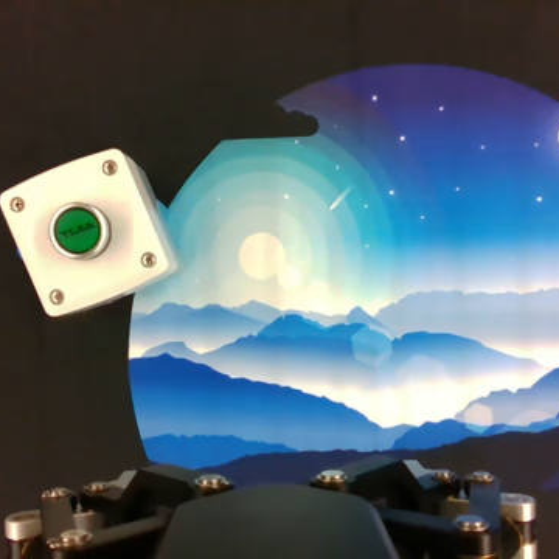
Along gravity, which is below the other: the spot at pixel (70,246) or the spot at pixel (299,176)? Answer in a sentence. The one that's lower is the spot at pixel (299,176).
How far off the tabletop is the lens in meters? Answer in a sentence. The lens's height over the tabletop is 0.445 metres.
